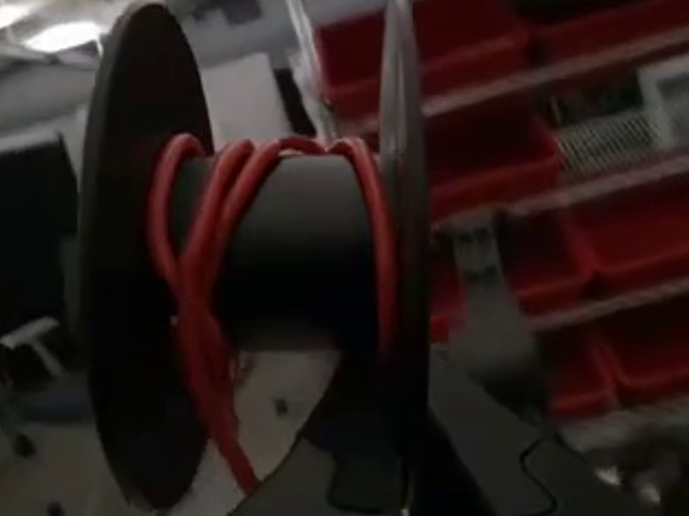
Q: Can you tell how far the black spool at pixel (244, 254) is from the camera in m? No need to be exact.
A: 0.1
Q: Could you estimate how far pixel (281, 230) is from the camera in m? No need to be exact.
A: 0.1
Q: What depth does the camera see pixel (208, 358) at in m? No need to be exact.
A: 0.1
